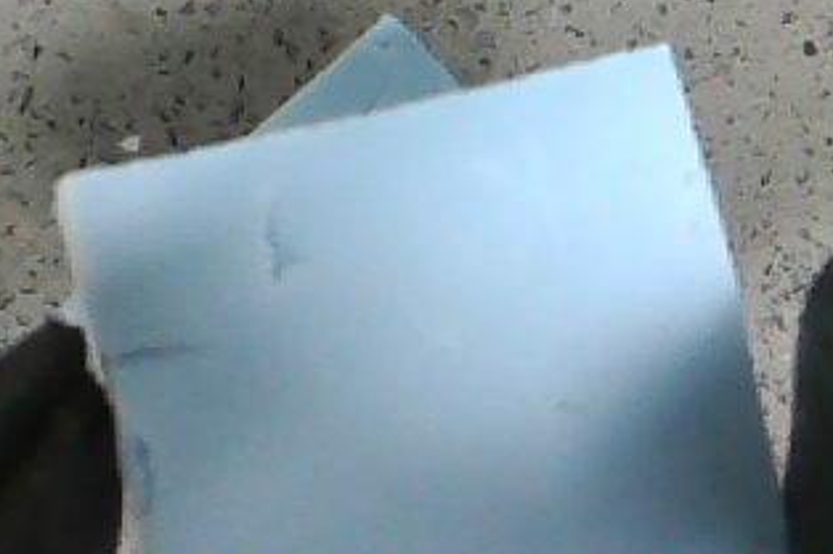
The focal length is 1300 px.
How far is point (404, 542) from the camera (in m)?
0.111
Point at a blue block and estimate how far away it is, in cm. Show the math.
Location: (420, 345)
Opposite edges: (136, 497), (743, 345)
Span in the image = sqrt((743 - 136)**2 + (497 - 345)**2) = 626 px
Physical span ~ 5.4 cm
Depth = focal length * physical span / span in the image = 1300 * 5.4 / 626 = 11.2 cm
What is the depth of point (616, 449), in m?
0.115
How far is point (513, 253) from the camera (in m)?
0.113
